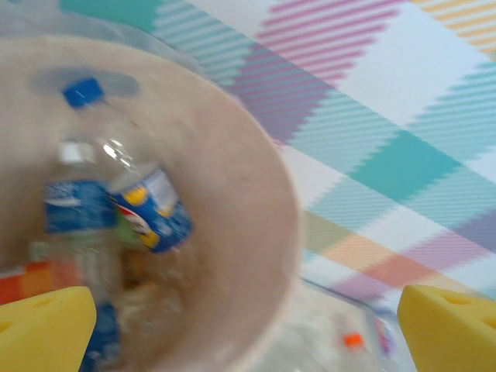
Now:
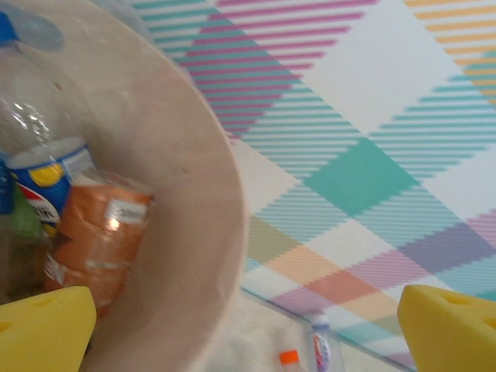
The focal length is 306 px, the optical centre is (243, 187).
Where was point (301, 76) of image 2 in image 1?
[335, 85]
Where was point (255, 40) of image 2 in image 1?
[291, 61]
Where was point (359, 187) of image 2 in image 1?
[404, 175]
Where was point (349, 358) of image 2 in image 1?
hidden
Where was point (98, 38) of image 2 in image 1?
[166, 82]
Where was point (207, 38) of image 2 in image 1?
[250, 65]
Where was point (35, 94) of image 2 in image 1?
[122, 132]
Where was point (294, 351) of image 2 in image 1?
[358, 334]
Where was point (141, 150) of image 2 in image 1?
[206, 165]
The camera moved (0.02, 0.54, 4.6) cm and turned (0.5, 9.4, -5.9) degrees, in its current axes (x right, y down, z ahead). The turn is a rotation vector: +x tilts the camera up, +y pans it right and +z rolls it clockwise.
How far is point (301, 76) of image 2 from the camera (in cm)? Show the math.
In image 1: (335, 85)
Lens distortion: small
Without the rotation = (335, 85) rotated by (-0.5, -9.4, 5.9) degrees = (292, 99)
Shift in y = 99 - 76 = 23 px
Pixels from centre = 99 - 187 = -88 px
Depth = (focal length * move down - pixels from centre * move ahead) / shift = (306 * 0.54 - (-88) * 4.6) / 23 = (165.24 - (-404.8)) / 23 = 570.04 / 23 = 24.8 cm
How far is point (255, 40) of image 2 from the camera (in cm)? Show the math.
In image 1: (291, 61)
Lens distortion: small
Without the rotation = (291, 61) rotated by (-0.5, -9.4, 5.9) degrees = (253, 69)
Shift in y = 69 - 40 = 29 px
Pixels from centre = 69 - 187 = -118 px
Depth = (focal length * move down - pixels from centre * move ahead) / shift = (306 * 0.54 - (-118) * 4.6) / 29 = (165.24 - (-542.8)) / 29 = 708.04 / 29 = 24.4 cm
